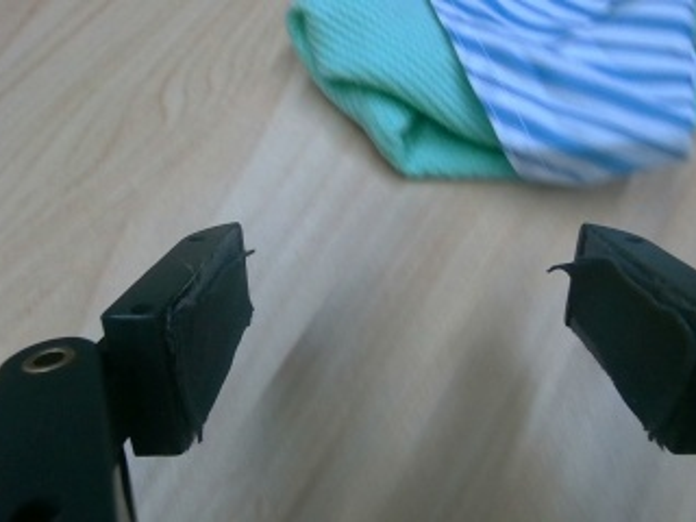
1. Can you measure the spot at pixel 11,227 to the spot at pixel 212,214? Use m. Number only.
0.058
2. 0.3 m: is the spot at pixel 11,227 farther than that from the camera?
no
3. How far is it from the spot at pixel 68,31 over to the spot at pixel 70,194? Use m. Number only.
0.072
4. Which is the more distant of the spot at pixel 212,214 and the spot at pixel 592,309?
spot at pixel 212,214
